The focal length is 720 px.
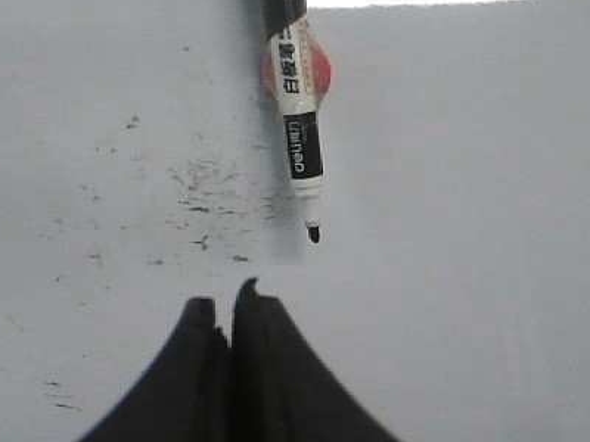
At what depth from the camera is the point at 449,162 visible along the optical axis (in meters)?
0.338

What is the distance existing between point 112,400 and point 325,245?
130 mm

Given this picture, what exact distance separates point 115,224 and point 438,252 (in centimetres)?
15.2

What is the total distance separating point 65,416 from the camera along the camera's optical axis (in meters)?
0.356

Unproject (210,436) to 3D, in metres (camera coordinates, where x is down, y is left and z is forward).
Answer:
(0.024, 0.009, 0.081)

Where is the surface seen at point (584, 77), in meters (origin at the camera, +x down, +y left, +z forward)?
(-0.064, -0.129, 0.333)

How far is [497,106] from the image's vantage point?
0.334 metres

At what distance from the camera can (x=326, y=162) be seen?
0.333 m

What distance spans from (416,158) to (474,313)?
8.2 centimetres

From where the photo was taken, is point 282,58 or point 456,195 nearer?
point 282,58

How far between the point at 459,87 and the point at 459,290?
3.81 inches

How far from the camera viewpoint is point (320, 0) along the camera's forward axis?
1.032 feet

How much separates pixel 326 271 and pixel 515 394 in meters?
0.114

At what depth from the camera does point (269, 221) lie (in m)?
0.338

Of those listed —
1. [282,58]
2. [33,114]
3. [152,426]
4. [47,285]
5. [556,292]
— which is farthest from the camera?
[556,292]

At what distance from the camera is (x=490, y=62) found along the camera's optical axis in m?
0.328

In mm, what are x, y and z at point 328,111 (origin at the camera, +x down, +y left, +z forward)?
(-50, -15, 327)

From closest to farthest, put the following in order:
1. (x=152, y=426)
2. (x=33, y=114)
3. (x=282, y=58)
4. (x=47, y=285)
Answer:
(x=152, y=426) < (x=282, y=58) < (x=33, y=114) < (x=47, y=285)

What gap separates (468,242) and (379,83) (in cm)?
8.7

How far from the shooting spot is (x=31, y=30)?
0.305m

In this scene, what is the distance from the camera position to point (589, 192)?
0.348 m

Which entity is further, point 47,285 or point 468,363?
point 468,363

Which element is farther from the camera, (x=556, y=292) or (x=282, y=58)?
(x=556, y=292)
